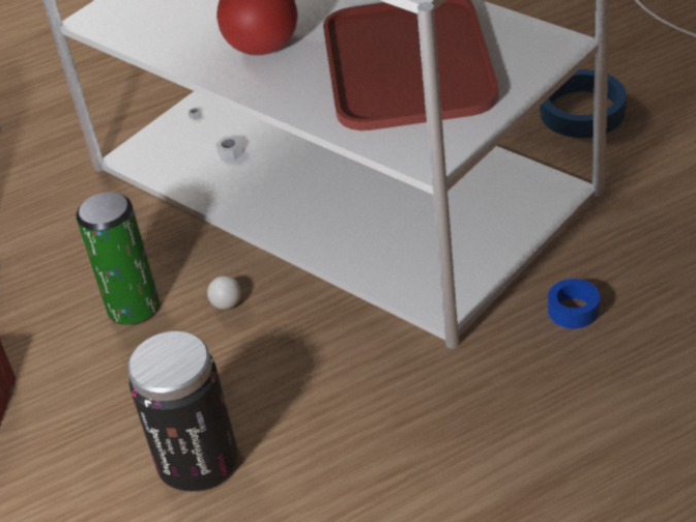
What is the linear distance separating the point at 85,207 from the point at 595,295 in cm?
48.7

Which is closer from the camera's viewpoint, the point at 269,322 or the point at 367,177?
the point at 269,322

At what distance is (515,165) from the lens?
1439 mm

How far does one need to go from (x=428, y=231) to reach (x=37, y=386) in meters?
0.416

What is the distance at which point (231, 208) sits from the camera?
1437 millimetres

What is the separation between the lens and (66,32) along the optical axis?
1394 millimetres

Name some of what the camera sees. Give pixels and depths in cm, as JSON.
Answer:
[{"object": "can", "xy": [118, 257], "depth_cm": 127.1}, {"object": "nut", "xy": [229, 148], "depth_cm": 149.2}, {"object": "tray", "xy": [393, 66], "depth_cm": 127.6}]

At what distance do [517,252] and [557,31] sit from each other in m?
0.221

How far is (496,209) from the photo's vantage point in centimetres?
139.0

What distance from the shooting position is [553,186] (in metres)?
1.407

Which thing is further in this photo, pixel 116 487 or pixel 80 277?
pixel 80 277

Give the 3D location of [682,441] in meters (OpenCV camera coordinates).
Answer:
(0.289, 0.157, 1.156)

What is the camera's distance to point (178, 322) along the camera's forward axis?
1.332m

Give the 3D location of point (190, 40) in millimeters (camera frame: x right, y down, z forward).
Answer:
(-158, -220, 1351)

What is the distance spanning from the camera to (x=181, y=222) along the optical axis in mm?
1443

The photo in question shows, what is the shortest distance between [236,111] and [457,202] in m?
0.312

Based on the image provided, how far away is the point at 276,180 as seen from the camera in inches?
57.63
